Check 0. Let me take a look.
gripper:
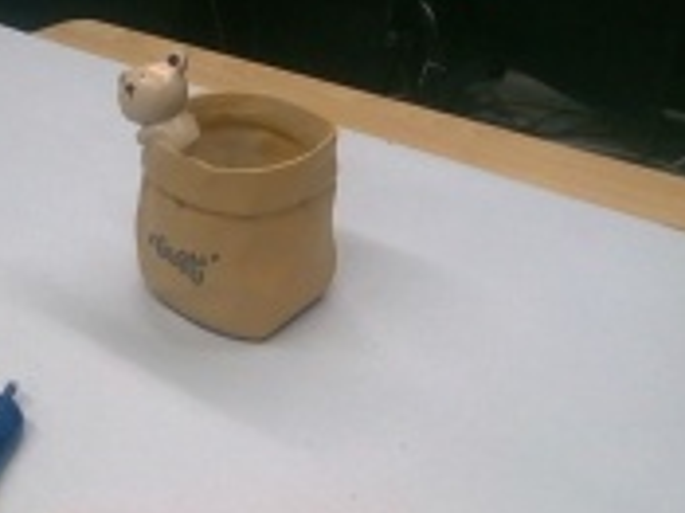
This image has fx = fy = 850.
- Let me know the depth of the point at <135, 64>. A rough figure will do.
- ~64cm.
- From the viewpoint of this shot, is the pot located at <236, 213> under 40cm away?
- Yep.
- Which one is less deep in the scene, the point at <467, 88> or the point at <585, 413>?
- The point at <585, 413>.
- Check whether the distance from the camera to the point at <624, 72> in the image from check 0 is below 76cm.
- Nope.
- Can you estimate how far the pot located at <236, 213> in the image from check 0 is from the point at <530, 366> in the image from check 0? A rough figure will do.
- ~13cm.
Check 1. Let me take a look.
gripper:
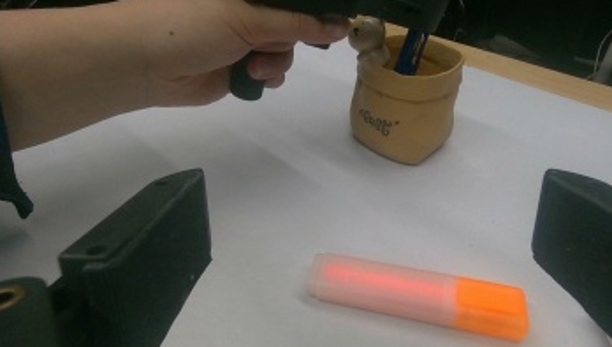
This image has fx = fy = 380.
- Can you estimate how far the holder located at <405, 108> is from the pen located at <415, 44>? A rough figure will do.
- ~4cm.
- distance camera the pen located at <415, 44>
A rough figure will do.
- ~26cm.
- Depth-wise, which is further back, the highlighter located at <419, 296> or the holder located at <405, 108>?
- The holder.
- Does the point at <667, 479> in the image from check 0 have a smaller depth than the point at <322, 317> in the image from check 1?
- Nope.
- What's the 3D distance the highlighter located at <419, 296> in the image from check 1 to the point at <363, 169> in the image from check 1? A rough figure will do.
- ~12cm.
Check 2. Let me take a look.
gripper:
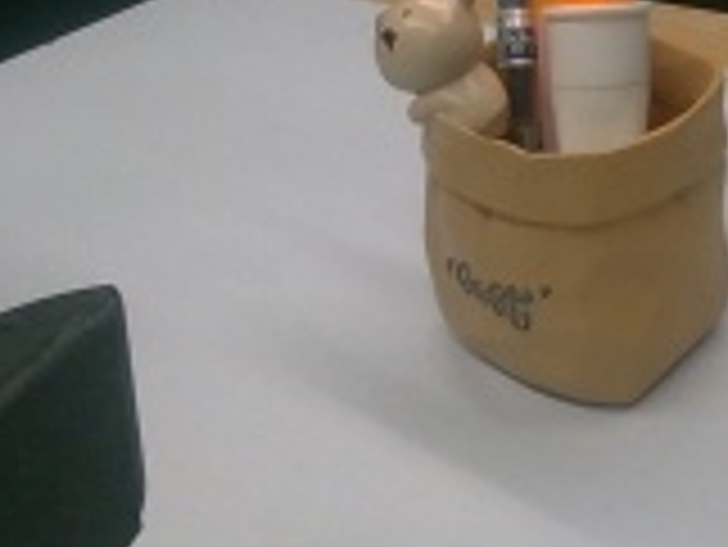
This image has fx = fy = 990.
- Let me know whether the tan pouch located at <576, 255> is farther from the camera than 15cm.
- Yep.
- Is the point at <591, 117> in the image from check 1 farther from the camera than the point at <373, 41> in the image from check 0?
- Nope.
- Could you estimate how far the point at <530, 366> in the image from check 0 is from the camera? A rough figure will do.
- ~34cm.
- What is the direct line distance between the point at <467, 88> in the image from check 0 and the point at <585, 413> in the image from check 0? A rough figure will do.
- ~192cm.
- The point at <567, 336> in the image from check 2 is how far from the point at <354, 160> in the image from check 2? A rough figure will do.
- ~18cm.
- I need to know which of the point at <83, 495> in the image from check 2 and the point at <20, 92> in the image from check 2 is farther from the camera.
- The point at <20, 92> in the image from check 2.
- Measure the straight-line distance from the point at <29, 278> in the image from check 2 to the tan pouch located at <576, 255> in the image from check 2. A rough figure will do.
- ~22cm.
